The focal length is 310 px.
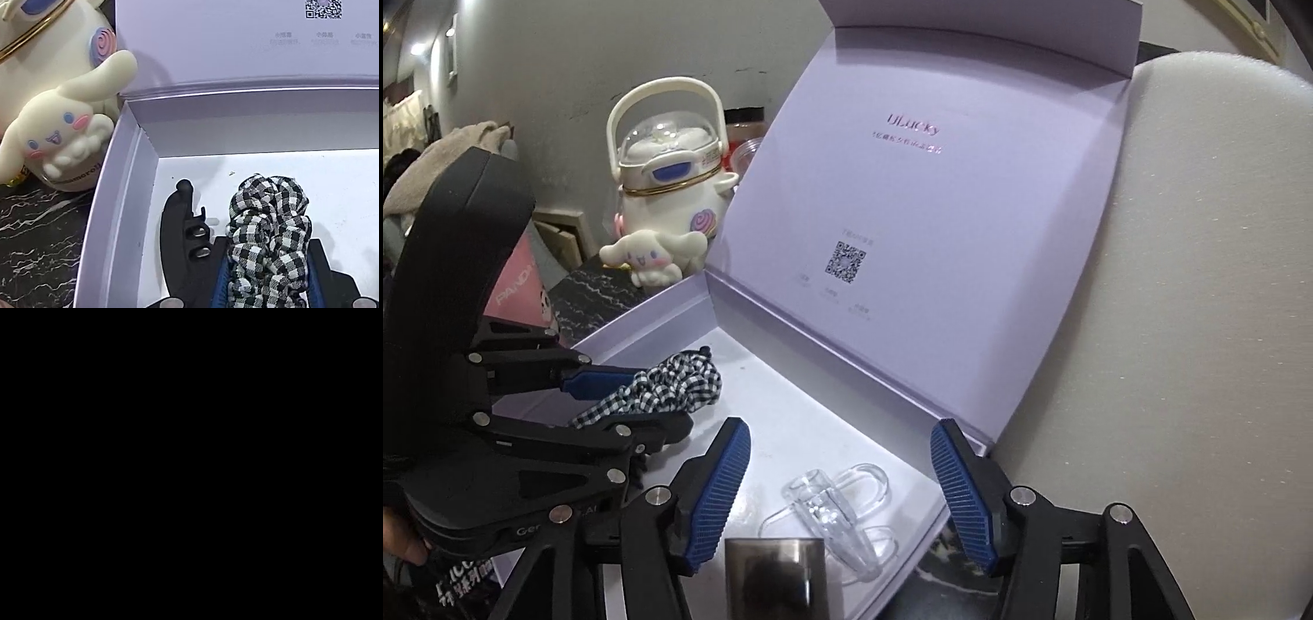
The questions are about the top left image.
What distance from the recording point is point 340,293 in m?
0.076

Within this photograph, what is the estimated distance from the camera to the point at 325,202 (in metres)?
0.165

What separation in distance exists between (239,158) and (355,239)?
87 mm

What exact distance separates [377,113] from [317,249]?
0.099 meters

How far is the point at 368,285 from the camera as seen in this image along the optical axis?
13.2 cm

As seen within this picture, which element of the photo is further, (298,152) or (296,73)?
(298,152)

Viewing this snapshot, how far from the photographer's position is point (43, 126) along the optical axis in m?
0.138

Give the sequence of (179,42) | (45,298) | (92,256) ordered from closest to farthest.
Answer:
(92,256)
(179,42)
(45,298)

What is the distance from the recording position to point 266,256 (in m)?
0.098

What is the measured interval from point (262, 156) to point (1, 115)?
157 mm

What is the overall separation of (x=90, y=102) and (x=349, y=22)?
0.442ft

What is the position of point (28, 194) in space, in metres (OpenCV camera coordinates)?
(-0.136, 0.030, 0.233)

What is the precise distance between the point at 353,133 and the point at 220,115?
0.081 meters

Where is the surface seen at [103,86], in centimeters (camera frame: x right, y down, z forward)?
(-4.2, -3.1, 14.2)

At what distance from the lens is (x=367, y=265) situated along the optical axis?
0.138 m

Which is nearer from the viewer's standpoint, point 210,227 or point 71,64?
point 71,64

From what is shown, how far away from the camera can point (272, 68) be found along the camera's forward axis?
0.149 m

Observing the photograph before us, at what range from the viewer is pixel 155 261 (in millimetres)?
171

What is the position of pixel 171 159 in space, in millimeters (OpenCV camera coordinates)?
(-12, 4, 209)

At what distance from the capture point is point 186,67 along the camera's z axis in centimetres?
16.0

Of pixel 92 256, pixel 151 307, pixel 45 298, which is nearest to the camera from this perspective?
pixel 151 307

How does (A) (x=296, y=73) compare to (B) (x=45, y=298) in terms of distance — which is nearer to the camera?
(A) (x=296, y=73)

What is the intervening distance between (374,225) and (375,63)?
9.1 cm
